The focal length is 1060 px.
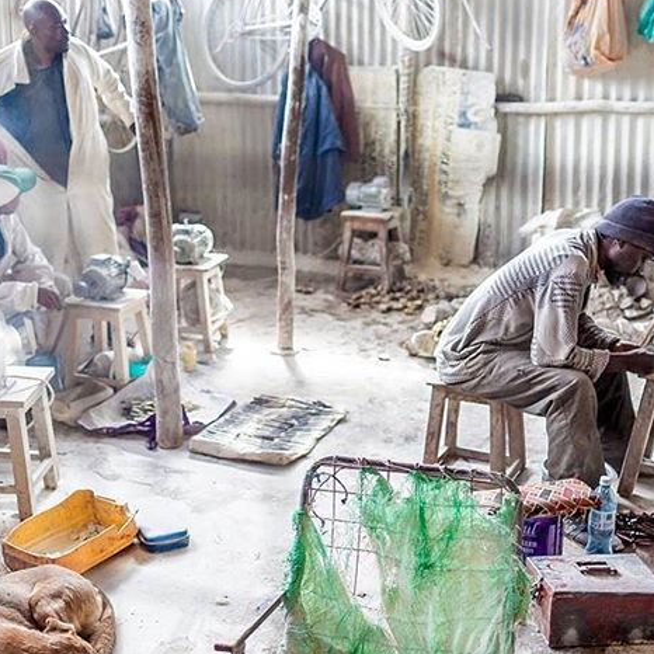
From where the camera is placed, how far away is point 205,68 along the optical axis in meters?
9.93

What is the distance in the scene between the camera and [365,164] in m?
9.32

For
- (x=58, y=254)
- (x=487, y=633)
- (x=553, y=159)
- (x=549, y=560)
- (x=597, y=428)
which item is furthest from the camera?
(x=553, y=159)

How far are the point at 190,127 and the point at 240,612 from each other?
5626mm

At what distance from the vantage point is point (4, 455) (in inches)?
203

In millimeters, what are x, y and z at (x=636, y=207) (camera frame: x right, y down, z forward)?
(1313, -509, 4486)

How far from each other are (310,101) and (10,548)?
561 cm

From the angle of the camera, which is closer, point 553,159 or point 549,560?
point 549,560

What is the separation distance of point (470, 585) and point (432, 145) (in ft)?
21.3

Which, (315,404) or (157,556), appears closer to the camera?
(157,556)

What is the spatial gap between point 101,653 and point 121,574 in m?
0.66

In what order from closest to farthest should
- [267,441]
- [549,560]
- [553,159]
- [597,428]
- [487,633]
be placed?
1. [487,633]
2. [549,560]
3. [597,428]
4. [267,441]
5. [553,159]

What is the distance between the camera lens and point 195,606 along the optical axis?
4073 mm

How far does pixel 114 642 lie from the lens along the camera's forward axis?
3.81m

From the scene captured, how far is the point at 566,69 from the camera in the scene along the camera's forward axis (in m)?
8.32

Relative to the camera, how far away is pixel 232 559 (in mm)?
4442

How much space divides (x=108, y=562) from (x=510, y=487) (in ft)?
7.15

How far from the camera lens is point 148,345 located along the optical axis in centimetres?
675

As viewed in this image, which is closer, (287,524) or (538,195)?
(287,524)

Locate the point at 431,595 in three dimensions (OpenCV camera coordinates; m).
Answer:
(0.29, 0.75, 2.93)

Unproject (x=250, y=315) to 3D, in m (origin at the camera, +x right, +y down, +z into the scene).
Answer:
(-0.60, -0.09, 8.35)

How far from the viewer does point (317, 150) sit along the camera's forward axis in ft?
29.4

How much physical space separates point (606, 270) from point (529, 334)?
463 millimetres
